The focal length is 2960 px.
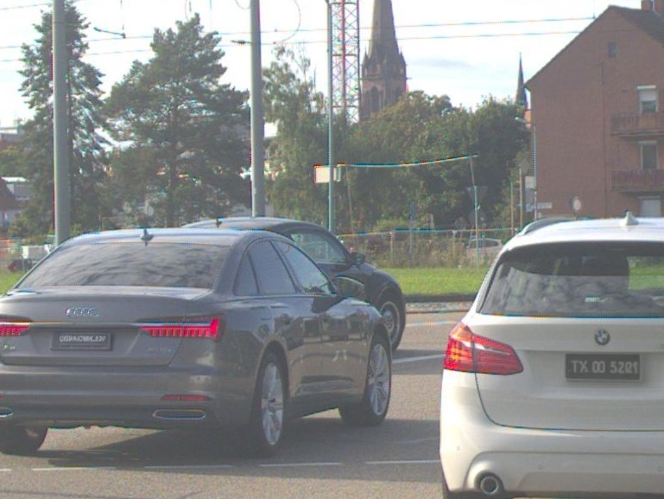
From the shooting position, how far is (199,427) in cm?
1773

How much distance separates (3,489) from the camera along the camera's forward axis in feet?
55.3

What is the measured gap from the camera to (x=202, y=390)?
17.7 m

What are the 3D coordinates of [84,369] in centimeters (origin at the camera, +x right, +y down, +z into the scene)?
(-150, 72, 1790)

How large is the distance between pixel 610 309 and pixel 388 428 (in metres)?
8.01

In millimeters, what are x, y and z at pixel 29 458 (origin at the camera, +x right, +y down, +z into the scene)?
(-1905, 1312, 18719)

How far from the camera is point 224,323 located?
58.4 feet

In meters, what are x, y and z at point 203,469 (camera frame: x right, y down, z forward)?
(-0.79, 1.33, 18.09)

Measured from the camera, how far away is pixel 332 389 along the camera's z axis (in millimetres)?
19805

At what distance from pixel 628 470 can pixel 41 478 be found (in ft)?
16.7

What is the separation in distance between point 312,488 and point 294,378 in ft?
6.63

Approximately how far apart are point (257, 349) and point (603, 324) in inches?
187

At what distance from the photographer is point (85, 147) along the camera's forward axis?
211 ft

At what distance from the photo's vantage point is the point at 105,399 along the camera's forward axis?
58.2 feet

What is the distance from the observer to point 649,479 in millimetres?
13270

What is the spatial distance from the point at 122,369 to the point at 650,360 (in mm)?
5164

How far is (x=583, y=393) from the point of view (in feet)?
44.2
